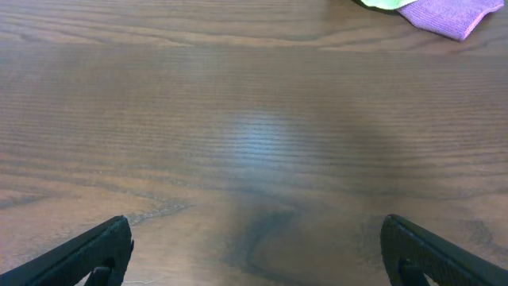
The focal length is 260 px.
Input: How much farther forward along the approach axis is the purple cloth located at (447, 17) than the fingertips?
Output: Roughly 9.2 inches ahead of the tips.
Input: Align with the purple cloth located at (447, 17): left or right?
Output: right
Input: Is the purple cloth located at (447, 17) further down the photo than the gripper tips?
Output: No.
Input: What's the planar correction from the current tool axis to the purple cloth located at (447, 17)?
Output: Shift 8.2 inches to the right and 3.1 inches up.
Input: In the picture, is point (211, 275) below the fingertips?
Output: Yes.
